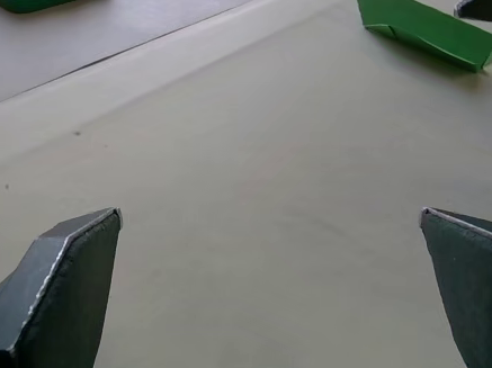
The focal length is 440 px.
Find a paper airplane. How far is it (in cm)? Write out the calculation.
Pixel: (422, 20)
Opposite edges: (411, 45), (428, 6)
Size in the image = √((428 − 411)² + (45 − 6)²) = 43 px
Real size ≈ 3.3 cm
Distance = focal length × real size / size in the image = 440 × 3.3 / 43 = 33.8 cm
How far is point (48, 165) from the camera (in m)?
0.235
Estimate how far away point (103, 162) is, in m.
0.242
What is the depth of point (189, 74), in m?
0.312
